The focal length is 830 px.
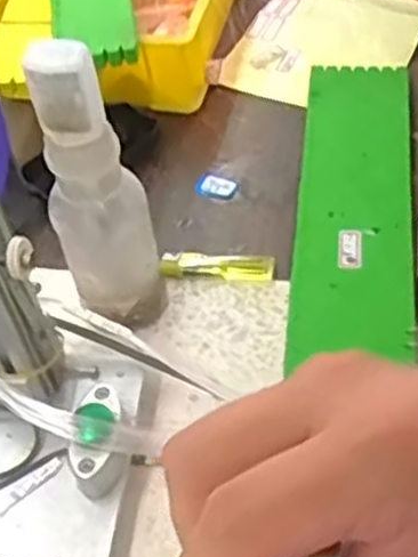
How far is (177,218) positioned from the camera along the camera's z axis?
0.621 meters

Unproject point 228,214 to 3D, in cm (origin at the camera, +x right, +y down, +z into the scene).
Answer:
(1.5, -4.7, 61.7)

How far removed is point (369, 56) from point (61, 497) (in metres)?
0.464

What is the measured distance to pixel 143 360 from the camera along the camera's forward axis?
49.7cm

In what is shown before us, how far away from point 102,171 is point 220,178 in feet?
0.569

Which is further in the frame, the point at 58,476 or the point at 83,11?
the point at 83,11

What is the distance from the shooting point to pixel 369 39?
2.380ft

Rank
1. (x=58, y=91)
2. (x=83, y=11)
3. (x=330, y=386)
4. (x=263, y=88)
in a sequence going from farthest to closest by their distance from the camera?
(x=263, y=88)
(x=83, y=11)
(x=58, y=91)
(x=330, y=386)

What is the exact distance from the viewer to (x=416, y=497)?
0.188 meters

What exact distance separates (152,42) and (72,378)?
0.906ft

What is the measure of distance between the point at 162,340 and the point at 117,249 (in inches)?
3.18

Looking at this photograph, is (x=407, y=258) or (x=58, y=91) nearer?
(x=58, y=91)

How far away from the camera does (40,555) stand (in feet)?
1.425

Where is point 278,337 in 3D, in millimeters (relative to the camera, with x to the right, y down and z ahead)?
(45, 38, 535)

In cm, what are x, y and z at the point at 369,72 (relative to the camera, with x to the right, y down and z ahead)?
(13.3, -17.0, 69.0)

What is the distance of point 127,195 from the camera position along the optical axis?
0.490 metres

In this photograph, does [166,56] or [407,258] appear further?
[166,56]

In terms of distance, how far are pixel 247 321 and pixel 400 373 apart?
0.344 meters

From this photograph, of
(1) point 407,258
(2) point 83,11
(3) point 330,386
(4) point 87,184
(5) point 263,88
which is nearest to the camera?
(3) point 330,386

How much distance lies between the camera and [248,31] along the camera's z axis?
742mm

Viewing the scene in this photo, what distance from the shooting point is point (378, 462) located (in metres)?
0.188

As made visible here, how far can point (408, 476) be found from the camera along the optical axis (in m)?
0.188

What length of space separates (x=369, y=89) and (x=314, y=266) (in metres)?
0.195
